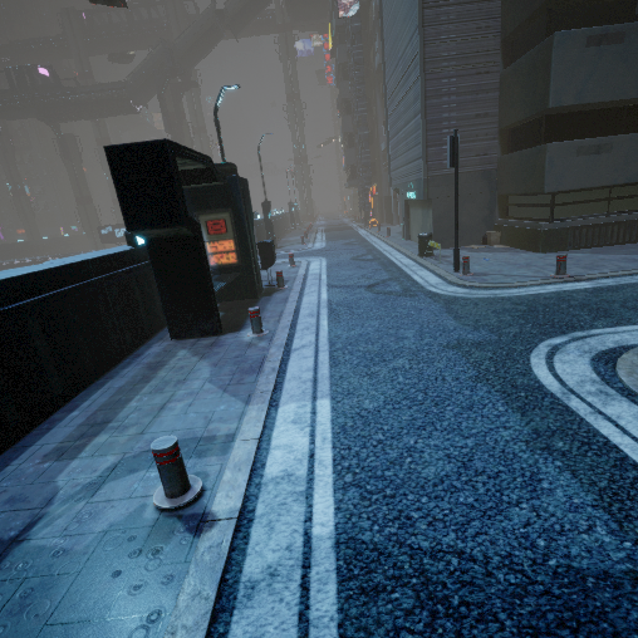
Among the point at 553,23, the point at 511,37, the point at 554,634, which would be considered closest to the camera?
the point at 554,634

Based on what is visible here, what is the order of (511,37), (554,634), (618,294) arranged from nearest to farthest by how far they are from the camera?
1. (554,634)
2. (618,294)
3. (511,37)

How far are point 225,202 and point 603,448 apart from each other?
10459 millimetres

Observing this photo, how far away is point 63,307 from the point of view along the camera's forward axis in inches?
260

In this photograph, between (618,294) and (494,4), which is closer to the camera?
(618,294)

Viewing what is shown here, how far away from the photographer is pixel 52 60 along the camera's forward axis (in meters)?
70.2

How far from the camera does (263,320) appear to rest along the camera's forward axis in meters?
9.78

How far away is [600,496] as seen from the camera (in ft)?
10.2

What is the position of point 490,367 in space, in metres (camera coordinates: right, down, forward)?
(2.50, 0.72, 5.74)

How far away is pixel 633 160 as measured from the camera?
43.2 feet

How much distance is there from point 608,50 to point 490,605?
16.0 m

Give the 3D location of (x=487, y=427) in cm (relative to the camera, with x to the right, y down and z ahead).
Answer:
(186, 120, 427)

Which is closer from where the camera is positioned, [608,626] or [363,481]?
[608,626]

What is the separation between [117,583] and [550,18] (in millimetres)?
17953

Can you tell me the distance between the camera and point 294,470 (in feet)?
13.1

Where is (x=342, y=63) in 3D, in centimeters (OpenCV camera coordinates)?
(233, -2461, 4069)

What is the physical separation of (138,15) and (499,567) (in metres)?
87.0

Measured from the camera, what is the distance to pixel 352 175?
43532mm

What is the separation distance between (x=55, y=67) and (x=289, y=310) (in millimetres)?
89984

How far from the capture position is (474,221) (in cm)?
1766

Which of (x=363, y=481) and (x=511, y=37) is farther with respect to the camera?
(x=511, y=37)

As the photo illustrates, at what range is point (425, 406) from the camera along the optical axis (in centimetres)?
489

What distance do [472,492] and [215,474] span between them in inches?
99.0
